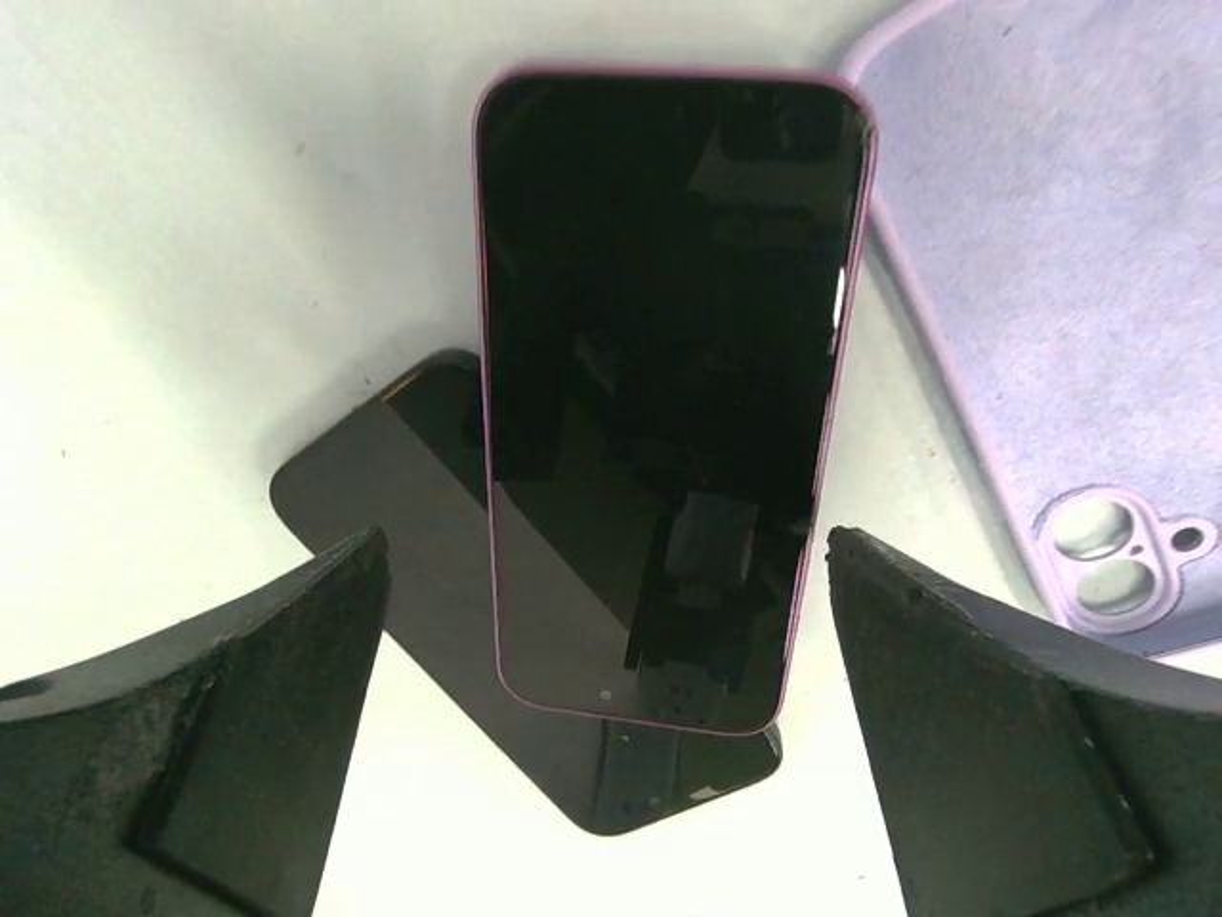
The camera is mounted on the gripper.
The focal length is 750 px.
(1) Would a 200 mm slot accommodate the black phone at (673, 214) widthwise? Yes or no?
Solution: Yes
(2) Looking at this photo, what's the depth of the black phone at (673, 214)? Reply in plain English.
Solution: Measured from the camera, the black phone at (673, 214) is 131 mm away.
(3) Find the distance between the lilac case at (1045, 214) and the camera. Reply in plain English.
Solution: The camera sees the lilac case at (1045, 214) at a depth of 139 mm.
